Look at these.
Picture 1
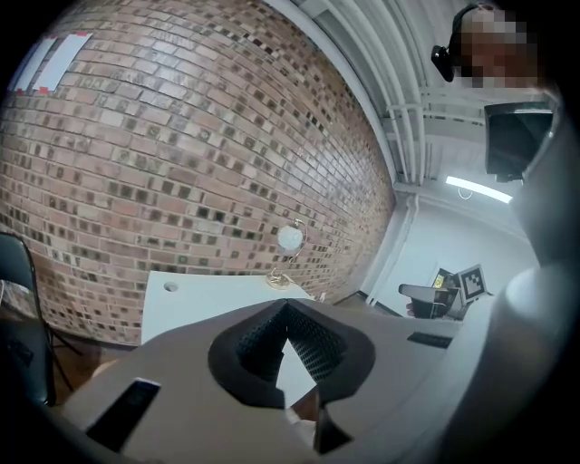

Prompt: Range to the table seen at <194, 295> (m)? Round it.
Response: 0.4 m.

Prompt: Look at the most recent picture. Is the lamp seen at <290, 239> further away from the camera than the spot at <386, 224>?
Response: No.

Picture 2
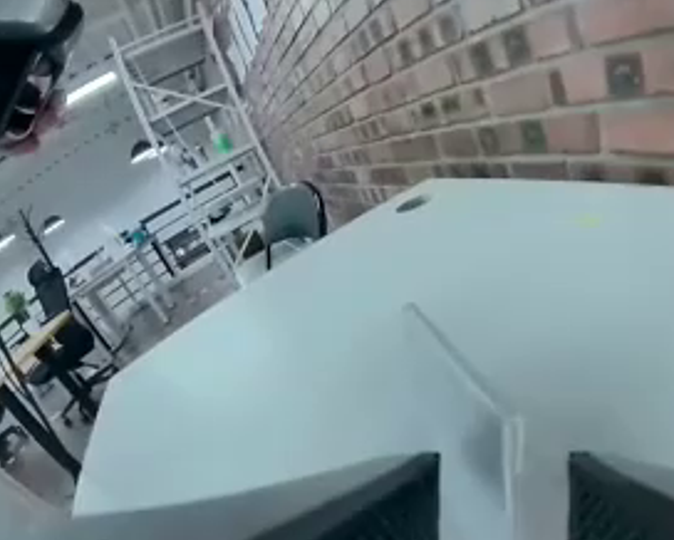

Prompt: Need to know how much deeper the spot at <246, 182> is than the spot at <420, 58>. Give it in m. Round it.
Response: 2.9 m.

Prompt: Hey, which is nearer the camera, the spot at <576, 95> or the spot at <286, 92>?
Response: The spot at <576, 95>.

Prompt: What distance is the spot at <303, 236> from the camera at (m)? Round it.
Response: 1.3 m.

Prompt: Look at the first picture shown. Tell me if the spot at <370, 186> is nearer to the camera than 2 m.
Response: Yes.

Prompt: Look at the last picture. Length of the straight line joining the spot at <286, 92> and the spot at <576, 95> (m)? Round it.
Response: 1.3 m.

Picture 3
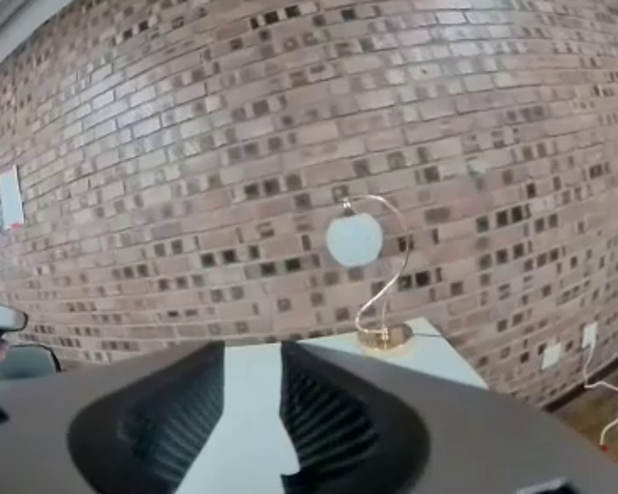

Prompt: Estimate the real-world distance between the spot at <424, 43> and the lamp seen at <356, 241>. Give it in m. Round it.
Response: 0.7 m.

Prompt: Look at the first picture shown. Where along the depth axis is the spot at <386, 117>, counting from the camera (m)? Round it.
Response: 1.4 m.

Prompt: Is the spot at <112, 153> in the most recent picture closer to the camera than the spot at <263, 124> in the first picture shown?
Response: No.

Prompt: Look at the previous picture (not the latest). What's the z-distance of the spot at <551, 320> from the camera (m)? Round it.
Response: 0.2 m.

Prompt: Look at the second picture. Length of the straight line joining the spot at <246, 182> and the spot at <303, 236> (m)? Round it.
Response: 2.3 m.

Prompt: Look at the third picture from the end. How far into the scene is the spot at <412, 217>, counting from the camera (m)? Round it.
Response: 2.4 m.

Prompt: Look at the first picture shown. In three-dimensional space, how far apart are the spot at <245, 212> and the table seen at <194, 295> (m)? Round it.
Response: 0.4 m.

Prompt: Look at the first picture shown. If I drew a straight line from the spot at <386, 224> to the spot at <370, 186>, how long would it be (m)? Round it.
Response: 1.7 m.

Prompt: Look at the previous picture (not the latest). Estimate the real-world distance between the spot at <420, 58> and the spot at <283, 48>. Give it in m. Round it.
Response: 0.8 m.

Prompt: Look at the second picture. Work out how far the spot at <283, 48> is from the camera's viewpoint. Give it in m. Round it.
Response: 1.2 m.

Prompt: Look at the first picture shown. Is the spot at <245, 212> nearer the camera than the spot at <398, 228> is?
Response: Yes.

